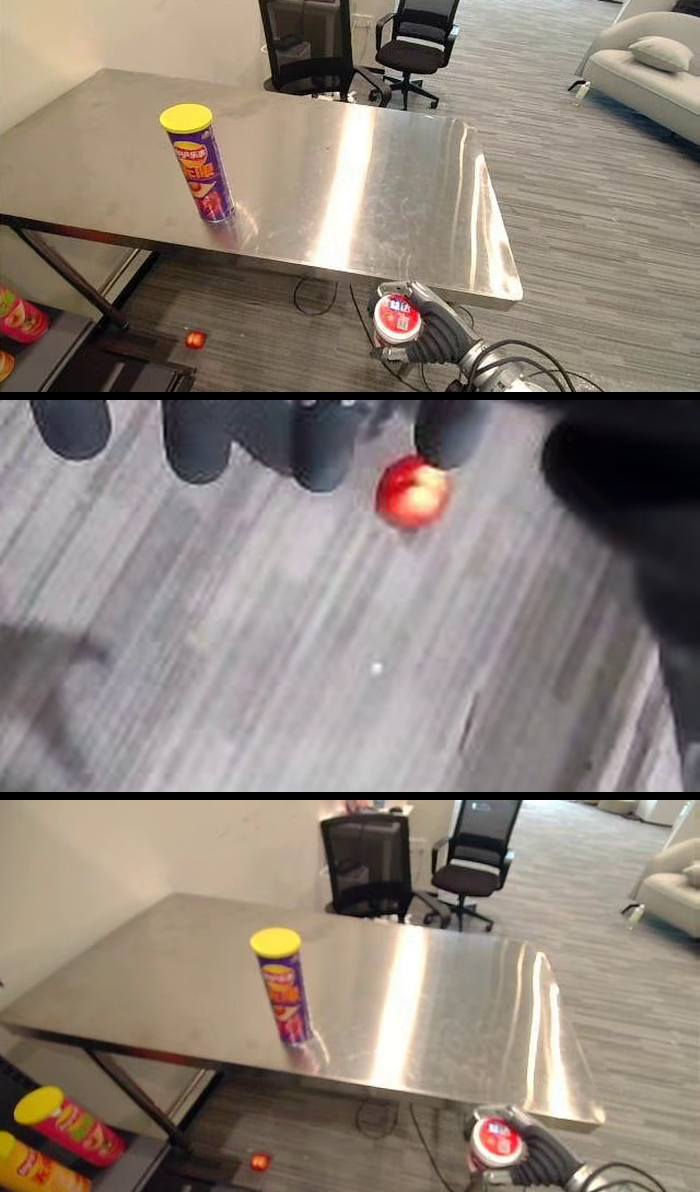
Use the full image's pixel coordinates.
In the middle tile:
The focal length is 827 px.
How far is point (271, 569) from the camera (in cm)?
68.8
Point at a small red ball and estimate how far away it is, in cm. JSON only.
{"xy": [412, 496], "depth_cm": 69.3}
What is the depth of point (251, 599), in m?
0.681
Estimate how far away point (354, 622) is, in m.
0.724
